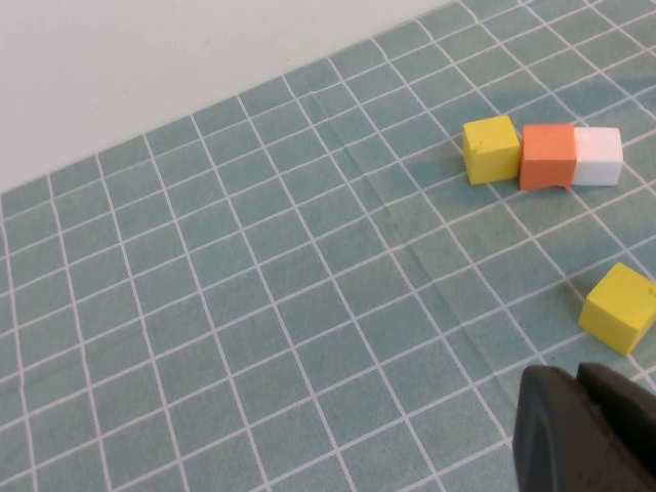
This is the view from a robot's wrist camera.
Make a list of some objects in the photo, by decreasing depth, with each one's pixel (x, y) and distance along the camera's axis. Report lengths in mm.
1. yellow cube: [491, 146]; 484 mm
2. white cube: [600, 152]; 474 mm
3. orange cube: [548, 158]; 471 mm
4. yellow cube: [619, 311]; 387 mm

